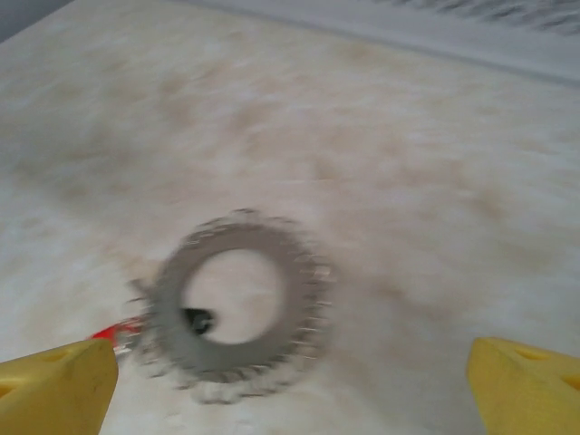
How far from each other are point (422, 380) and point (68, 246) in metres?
0.34

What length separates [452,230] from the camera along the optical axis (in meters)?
0.33

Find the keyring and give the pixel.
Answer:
(301, 294)

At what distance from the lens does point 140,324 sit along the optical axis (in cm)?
29.3

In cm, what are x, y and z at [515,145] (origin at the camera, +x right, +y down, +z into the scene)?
(24.2, -8.2, 37.9)

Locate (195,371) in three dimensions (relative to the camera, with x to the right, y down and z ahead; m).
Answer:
(-0.072, 0.114, 0.271)

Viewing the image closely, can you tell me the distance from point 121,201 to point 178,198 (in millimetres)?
61

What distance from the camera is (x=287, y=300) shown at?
0.30 m

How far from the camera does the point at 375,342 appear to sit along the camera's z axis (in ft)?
0.90

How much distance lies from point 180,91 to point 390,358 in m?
0.41

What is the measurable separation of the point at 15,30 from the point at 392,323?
2.696 feet

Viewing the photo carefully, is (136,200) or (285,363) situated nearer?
(285,363)

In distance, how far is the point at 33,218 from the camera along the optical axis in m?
0.37

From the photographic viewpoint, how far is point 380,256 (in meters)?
0.32

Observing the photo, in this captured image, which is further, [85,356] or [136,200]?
[136,200]

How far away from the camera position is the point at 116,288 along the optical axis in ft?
1.03

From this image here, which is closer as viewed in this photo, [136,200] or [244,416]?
[244,416]

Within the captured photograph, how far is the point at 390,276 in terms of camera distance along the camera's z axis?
0.30 metres
